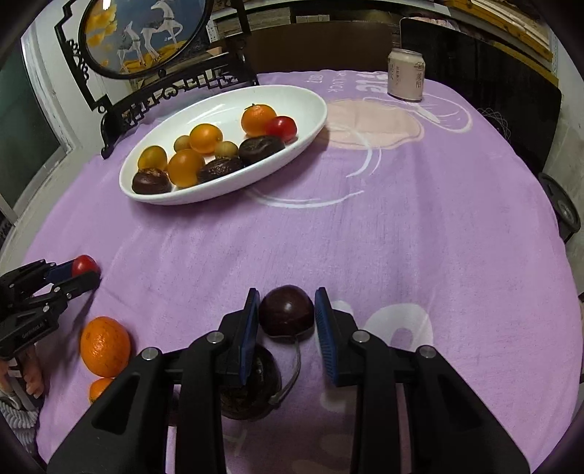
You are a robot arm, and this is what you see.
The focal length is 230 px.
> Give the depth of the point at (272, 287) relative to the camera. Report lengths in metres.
About 0.136 m.
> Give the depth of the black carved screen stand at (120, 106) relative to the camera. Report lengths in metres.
About 0.345 m.
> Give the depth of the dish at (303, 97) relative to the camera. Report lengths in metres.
About 0.247 m.
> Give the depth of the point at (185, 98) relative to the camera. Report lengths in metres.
About 0.398 m.
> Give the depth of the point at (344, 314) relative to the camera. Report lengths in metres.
About 0.094 m.
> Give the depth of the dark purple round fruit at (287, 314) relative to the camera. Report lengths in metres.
About 0.106 m.
